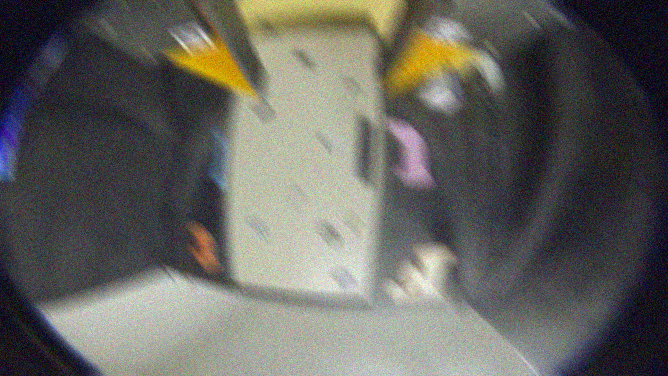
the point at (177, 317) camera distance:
1077 mm
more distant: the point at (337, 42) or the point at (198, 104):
the point at (198, 104)
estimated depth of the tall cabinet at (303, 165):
503 mm
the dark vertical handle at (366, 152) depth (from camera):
482 mm
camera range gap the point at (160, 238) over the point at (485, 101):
177 mm
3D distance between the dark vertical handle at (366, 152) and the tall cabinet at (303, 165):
146 mm
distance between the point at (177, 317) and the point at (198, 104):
1748 mm
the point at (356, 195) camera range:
503 mm
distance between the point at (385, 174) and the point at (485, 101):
869 mm
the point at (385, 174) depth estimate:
492 mm
